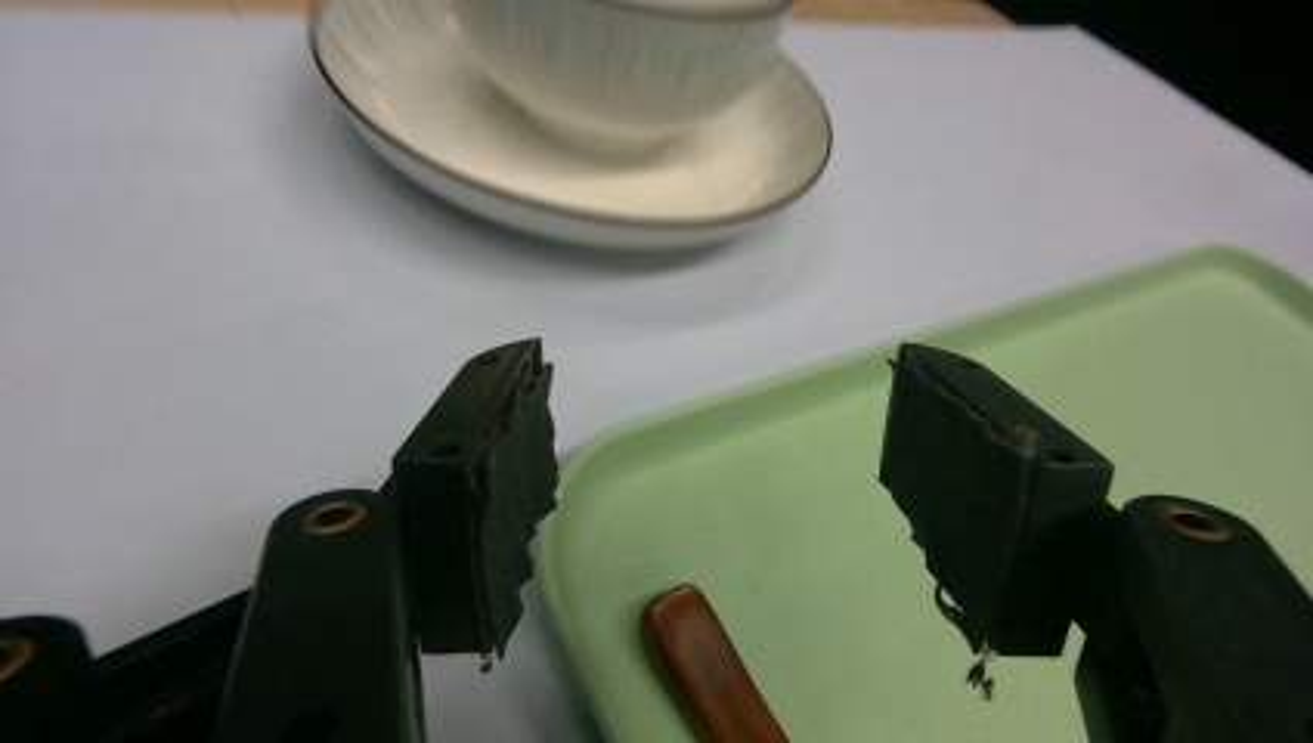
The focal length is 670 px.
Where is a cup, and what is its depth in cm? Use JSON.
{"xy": [617, 69], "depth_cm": 19.2}
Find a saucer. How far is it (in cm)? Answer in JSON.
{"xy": [676, 196], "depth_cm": 23.8}
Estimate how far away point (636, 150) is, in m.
0.232
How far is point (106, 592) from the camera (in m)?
0.125
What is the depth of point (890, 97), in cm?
36.2
